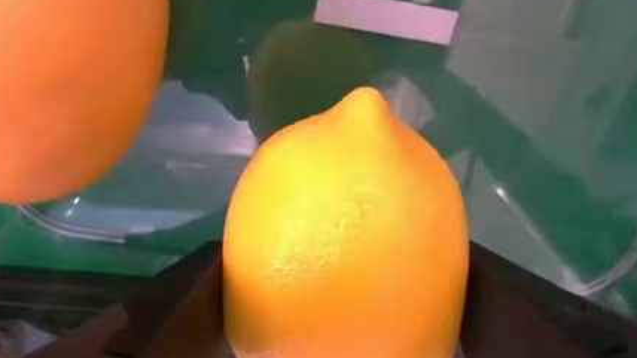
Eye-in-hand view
Looking at this photo, what's the depth of pixel (337, 75)?
A) 250 mm
B) 913 mm
C) 131 mm
D) 478 mm
C
How do pixel (317, 88) and pixel (549, 195) compare, which is closer to the camera?
A) pixel (317, 88)
B) pixel (549, 195)
A
Measured from the camera, is pixel (31, 21) farther than pixel (240, 152)?
A) No
B) Yes
A
Need to know if pixel (564, 159) is further from the camera than pixel (311, 127).
A) Yes
B) No
A
